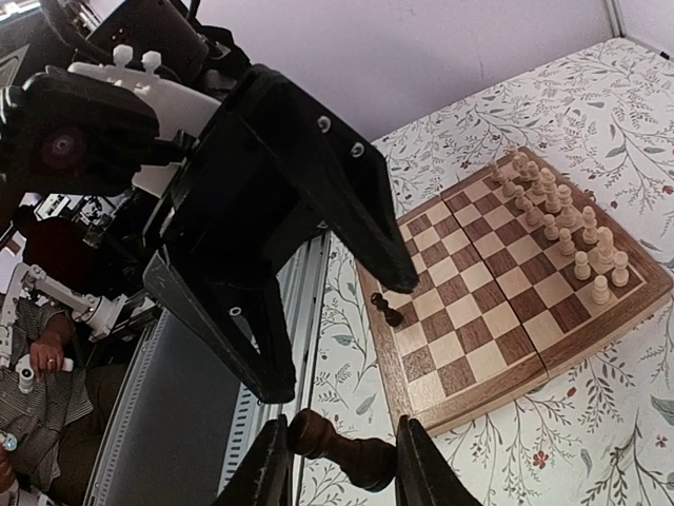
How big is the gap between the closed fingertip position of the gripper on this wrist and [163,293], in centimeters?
8.8

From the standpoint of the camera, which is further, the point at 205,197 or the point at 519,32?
the point at 519,32

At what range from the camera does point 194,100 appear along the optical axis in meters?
0.13

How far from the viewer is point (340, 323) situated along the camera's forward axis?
1.505ft

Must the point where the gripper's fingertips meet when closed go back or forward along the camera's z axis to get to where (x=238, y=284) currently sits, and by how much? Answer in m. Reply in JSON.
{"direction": "forward", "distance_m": 0.062}

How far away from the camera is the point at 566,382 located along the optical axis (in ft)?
0.83

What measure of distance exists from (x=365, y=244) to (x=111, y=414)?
0.85 m

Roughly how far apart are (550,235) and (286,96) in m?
0.32

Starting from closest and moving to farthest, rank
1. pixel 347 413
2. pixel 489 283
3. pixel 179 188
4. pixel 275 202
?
pixel 179 188 < pixel 275 202 < pixel 489 283 < pixel 347 413

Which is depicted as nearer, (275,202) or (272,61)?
(275,202)

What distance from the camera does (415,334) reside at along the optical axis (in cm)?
35.2

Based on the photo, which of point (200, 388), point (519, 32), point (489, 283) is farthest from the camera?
point (519, 32)

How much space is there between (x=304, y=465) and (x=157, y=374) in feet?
1.46

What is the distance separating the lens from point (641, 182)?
313mm

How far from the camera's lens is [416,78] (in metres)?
0.71

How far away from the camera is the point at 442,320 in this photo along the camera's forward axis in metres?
0.34

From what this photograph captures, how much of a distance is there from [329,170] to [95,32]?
0.14 metres

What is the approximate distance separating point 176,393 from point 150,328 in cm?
31.2

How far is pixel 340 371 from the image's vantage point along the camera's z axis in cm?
40.4

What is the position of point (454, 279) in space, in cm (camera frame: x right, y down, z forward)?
(12.3, 3.1, 36.8)

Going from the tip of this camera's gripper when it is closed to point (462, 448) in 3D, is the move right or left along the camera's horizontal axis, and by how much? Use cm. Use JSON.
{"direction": "right", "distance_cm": 10.7}

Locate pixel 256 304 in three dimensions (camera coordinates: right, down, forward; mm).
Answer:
(-38, 25, 161)

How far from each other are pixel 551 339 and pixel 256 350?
25.4 centimetres

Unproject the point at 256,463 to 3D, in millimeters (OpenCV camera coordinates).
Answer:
(-19, 48, 70)

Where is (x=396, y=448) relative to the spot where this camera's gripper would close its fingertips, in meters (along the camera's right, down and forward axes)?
(0.016, 0.008, 0.005)

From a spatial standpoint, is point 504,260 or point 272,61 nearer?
point 504,260

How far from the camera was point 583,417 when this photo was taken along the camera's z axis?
223 millimetres
